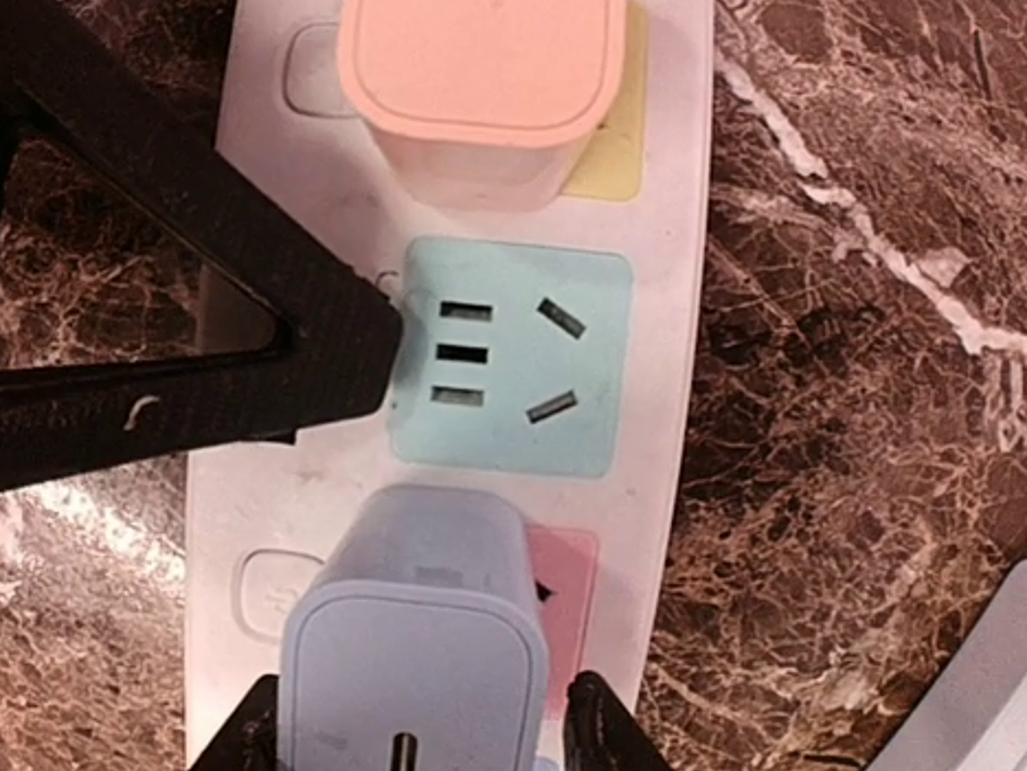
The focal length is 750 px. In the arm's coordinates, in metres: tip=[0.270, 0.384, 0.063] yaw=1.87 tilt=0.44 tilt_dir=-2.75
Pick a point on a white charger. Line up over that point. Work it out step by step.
White charger: pixel (413, 666)
Going straight down, the gripper lands at: (428, 708)
Gap right in the picture ≈ 0.000 m
Gap up in the picture ≈ 0.018 m
Picture right, in the arm's axes = (cos(yaw), sin(yaw)) = (cos(1.87), sin(1.87)) = (-0.295, 0.956)
Picture up, in the arm's axes = (-sin(yaw), cos(yaw)) = (-0.956, -0.295)
Move = gap right × picture right + gap up × picture up = 0.000 × (-0.295, 0.956) + 0.018 × (-0.956, -0.295) = (-0.017, -0.005) m
Target = tip + move = (0.270, 0.384) + (-0.017, -0.005) = (0.253, 0.379) m
Length of the move = √((-0.017)² + (-0.005)²) = 0.018 m
Lined up already (within 0.02 m)? 0.018 < 0.02, so yes
